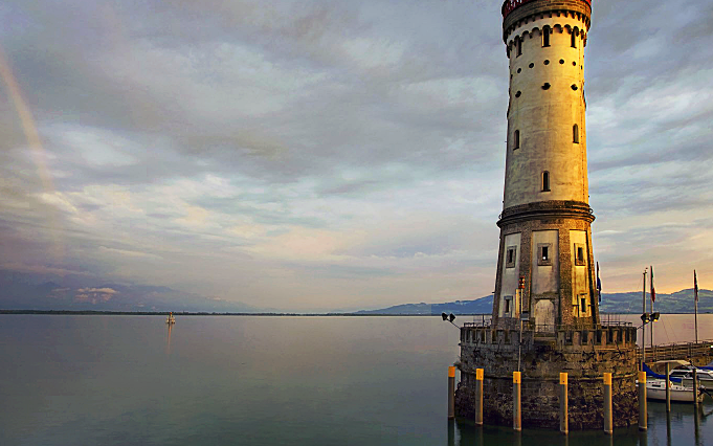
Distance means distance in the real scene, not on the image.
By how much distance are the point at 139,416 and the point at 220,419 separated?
7012 millimetres

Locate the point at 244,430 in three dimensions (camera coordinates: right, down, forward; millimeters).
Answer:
(-8342, 15402, 41144)

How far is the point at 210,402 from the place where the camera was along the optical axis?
53259 mm

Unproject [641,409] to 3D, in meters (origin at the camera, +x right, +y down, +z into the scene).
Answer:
(18.37, 12.06, 37.05)

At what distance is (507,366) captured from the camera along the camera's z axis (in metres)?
36.6

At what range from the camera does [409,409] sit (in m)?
51.0

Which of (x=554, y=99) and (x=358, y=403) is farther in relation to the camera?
(x=358, y=403)

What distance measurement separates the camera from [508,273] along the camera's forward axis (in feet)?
136

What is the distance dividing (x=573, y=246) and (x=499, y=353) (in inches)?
362

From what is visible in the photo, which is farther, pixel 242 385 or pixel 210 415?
pixel 242 385

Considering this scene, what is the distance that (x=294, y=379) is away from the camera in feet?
240

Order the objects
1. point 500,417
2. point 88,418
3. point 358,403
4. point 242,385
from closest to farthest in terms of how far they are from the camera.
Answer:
1. point 500,417
2. point 88,418
3. point 358,403
4. point 242,385

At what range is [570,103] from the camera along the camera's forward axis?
40.0 metres

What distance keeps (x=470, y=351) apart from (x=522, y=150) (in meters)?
14.9

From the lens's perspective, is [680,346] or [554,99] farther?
[680,346]

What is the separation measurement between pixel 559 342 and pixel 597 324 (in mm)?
5130

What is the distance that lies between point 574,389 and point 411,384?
35.7m

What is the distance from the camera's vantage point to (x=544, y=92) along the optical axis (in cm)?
4011

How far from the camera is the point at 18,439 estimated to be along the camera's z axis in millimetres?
37482

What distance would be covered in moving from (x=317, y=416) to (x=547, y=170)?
27.4 m

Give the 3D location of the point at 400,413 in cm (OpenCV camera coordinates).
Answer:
(381, 1668, 4936)

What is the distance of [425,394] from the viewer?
60942 mm

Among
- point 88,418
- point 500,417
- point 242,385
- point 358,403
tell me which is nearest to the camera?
point 500,417
